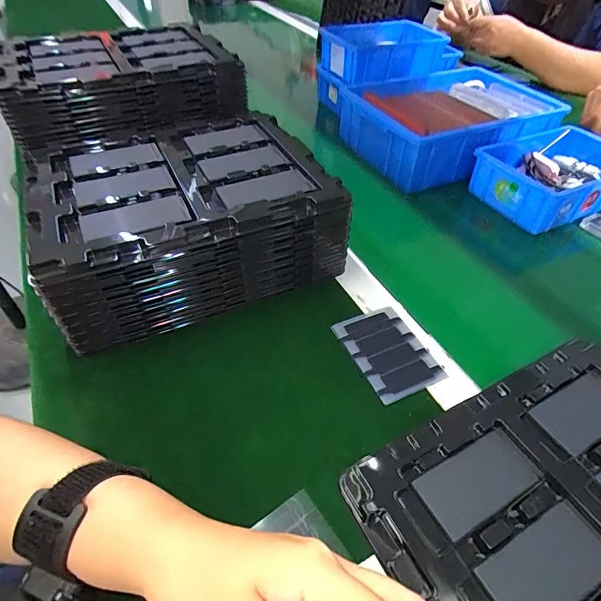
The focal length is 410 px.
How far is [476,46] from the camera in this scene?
920 mm

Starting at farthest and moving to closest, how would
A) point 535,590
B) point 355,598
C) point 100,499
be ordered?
point 535,590, point 100,499, point 355,598

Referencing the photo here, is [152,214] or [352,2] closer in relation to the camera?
[152,214]

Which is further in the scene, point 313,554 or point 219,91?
point 219,91

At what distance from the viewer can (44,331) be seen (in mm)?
387

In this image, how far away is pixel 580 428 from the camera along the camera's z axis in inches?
12.50

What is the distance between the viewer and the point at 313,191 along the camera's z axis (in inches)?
15.28

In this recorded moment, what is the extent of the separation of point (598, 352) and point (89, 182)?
1.654 feet

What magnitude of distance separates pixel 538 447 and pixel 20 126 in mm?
584

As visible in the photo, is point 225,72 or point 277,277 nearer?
point 277,277

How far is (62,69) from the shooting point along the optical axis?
1.604 ft

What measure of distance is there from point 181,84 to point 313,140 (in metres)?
0.47

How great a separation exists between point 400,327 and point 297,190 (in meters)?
0.17

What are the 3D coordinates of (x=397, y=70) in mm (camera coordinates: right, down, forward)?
(167, -398, 706)

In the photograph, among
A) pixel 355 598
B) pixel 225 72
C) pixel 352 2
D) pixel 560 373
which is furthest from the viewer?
pixel 352 2

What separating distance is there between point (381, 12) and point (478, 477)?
915mm

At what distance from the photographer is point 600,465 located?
0.30 metres

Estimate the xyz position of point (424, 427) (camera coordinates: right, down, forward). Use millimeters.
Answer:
(97, 99, 317)

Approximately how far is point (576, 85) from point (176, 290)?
1.04 m

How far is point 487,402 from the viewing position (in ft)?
1.09

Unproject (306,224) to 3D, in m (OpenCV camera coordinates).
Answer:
(0.005, -0.071, 0.377)

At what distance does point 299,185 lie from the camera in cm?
39.8

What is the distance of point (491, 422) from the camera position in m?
0.32
